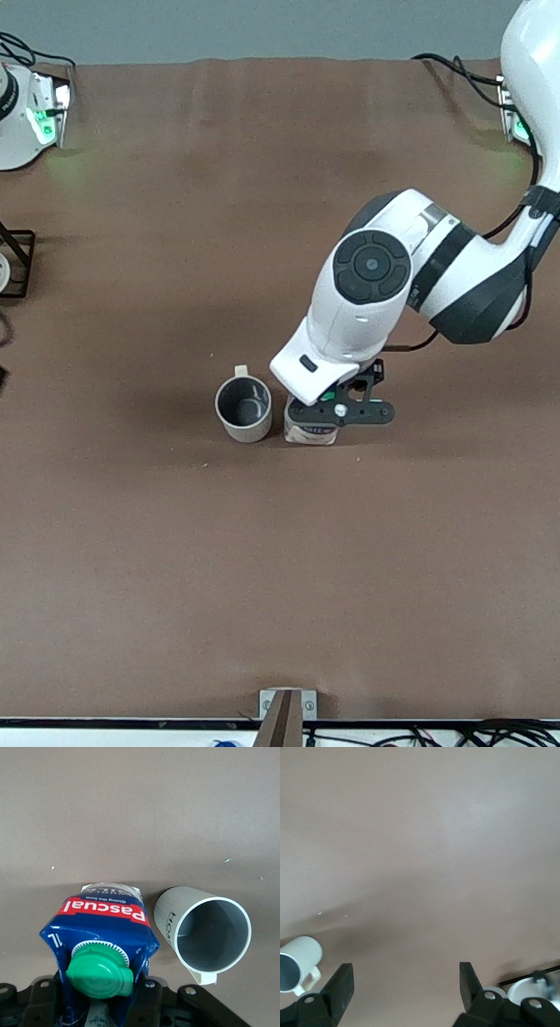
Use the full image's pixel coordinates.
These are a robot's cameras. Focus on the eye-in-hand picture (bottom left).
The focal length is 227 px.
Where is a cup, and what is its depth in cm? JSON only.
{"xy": [210, 933], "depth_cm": 29.0}
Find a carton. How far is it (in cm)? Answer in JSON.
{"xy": [101, 928], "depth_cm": 11.7}
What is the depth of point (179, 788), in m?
0.29
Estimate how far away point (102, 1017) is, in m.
0.12
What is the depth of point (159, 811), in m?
0.30
